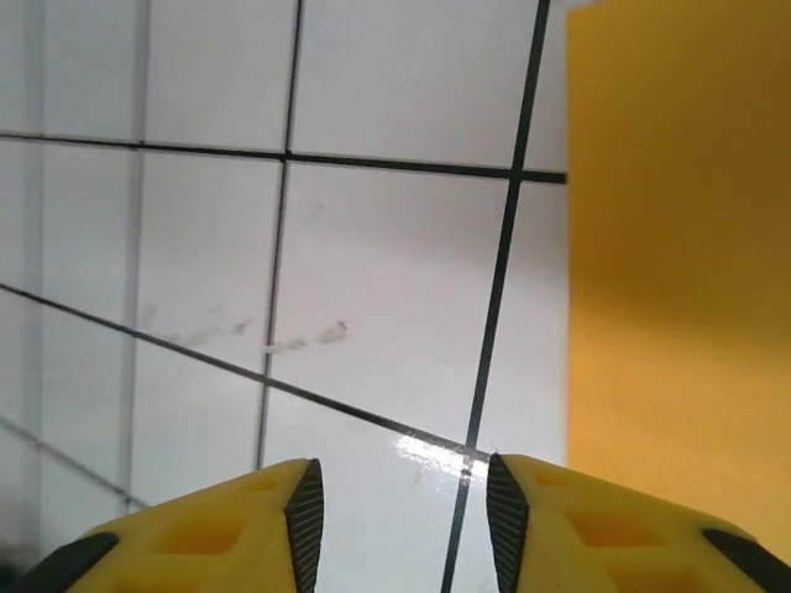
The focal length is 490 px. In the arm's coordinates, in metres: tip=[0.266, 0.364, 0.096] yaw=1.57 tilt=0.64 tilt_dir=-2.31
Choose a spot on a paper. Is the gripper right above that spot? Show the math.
Paper: at (681, 248)
Spot straight below the gripper: (524, 388)
Error right in the picture ≈ 0.047 m
Error up in the picture ≈ 0.046 m
Picture right, in the arm's axes = (cos(yaw), sin(yaw)) = (cos(1.57), sin(1.57)) = (0.001, 1.000)
Picture up, in the arm's axes = (-sin(yaw), cos(yaw)) = (-1.000, 0.001)
Move = error right * picture right + error up * picture up = 0.047 * (0.001, 1.000) + 0.046 * (-1.000, 0.001) = (-0.046, 0.047) m
Target = tip + move = (0.266, 0.364) + (-0.046, 0.047) = (0.220, 0.411) m
Distance to move = sqrt((-0.046)^2 + 0.047^2) = 0.066 m
Lined up (within 0.02 m)? 0.066 >= 0.02, so no
